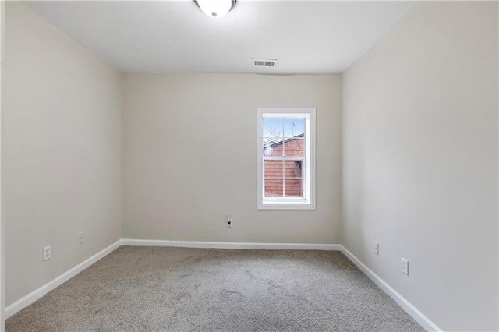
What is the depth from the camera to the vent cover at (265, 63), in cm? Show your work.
Opposite edges: (253, 63), (275, 63)
Real size across the line of sight ≈ 27.8 cm
Apparent size = 275 − 253 = 22 px
Focal length ≈ 230 px
Distance from the camera = focal length × real size / apparent size = 230 × 27.8 / 22 = 290.6 cm
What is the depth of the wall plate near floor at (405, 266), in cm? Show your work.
Opposite edges: (404, 258), (404, 274)
Real size across the line of sight ≈ 13.3 cm
Apparent size = 274 − 258 = 16 px
Distance from the camera = focal length × real size / apparent size = 230 × 13.3 / 16 = 191.2 cm
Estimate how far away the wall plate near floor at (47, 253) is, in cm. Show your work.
Opposite edges: (47, 245), (47, 260)
Real size across the line of sight ≈ 13.3 cm
Apparent size = 260 − 245 = 15 px
Distance from the camera = focal length × real size / apparent size = 230 × 13.3 / 15 = 203.9 cm
